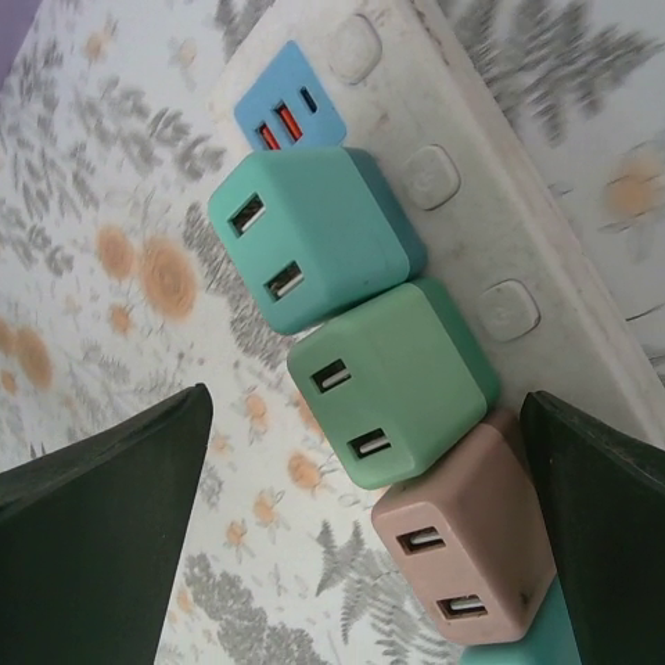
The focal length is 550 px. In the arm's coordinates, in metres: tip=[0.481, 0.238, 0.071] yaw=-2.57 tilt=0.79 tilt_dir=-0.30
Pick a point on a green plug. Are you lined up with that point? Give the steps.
Green plug: at (388, 383)
Spot straight below the gripper: (364, 400)
Offset right in the picture ~ 0.015 m
Offset up in the picture ~ 0.013 m
Picture right, in the arm's axes = (cos(yaw), sin(yaw)) = (cos(-2.57), sin(-2.57)) = (-0.841, -0.541)
Picture up, in the arm's axes = (-sin(yaw), cos(yaw)) = (0.541, -0.841)
Move = offset right * picture right + offset up * picture up = 0.015 * (-0.841, -0.541) + 0.013 * (0.541, -0.841) = (-0.006, -0.019) m
Goal = tip + move = (0.481, 0.238) + (-0.006, -0.019) = (0.475, 0.219) m
Distance to move = sqrt((-0.006)**2 + (-0.019)**2) = 0.01992 m
Lined up (within 0.02 m)? 0.01992 < 0.02, so yes
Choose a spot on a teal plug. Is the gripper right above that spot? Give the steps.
Teal plug: at (313, 237)
Spot straight below the gripper: (364, 400)
Offset right in the picture ~ -0.006 m
Offset up in the picture ~ 0.046 m
Picture right, in the arm's axes = (cos(yaw), sin(yaw)) = (cos(-2.57), sin(-2.57)) = (-0.841, -0.541)
Picture up, in the arm's axes = (-sin(yaw), cos(yaw)) = (0.541, -0.841)
Move = offset right * picture right + offset up * picture up = -0.006 * (-0.841, -0.541) + 0.046 * (0.541, -0.841) = (0.030, -0.035) m
Goal = tip + move = (0.481, 0.238) + (0.030, -0.035) = (0.511, 0.203) m
Distance to move = sqrt(0.030**2 + (-0.035)**2) = 0.046 m
Lined up (within 0.02 m)? 0.046 >= 0.02, so no
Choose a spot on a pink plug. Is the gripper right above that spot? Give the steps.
Pink plug: at (474, 547)
Spot straight below the gripper: (364, 400)
Offset right in the picture ~ 0.039 m
Offset up in the picture ~ -0.022 m
Picture right, in the arm's axes = (cos(yaw), sin(yaw)) = (cos(-2.57), sin(-2.57)) = (-0.841, -0.541)
Picture up, in the arm's axes = (-sin(yaw), cos(yaw)) = (0.541, -0.841)
Move = offset right * picture right + offset up * picture up = 0.039 * (-0.841, -0.541) + (-0.022) * (0.541, -0.841) = (-0.045, -0.003) m
Goal = tip + move = (0.481, 0.238) + (-0.045, -0.003) = (0.436, 0.235) m
Distance to move = sqrt((-0.045)**2 + (-0.003)**2) = 0.045 m
Lined up (within 0.02 m)? 0.045 >= 0.02, so no
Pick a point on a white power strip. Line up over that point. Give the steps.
White power strip: at (507, 250)
Spot straight below the gripper: (364, 400)
Offset right in the picture ~ 0.028 m
Offset up in the picture ~ 0.040 m
Picture right, in the arm's axes = (cos(yaw), sin(yaw)) = (cos(-2.57), sin(-2.57)) = (-0.841, -0.541)
Picture up, in the arm's axes = (-sin(yaw), cos(yaw)) = (0.541, -0.841)
Move = offset right * picture right + offset up * picture up = 0.028 * (-0.841, -0.541) + 0.040 * (0.541, -0.841) = (-0.002, -0.049) m
Goal = tip + move = (0.481, 0.238) + (-0.002, -0.049) = (0.479, 0.189) m
Distance to move = sqrt((-0.002)**2 + (-0.049)**2) = 0.049 m
Lined up to begin with (within 0.02 m)? 0.049 >= 0.02, so no
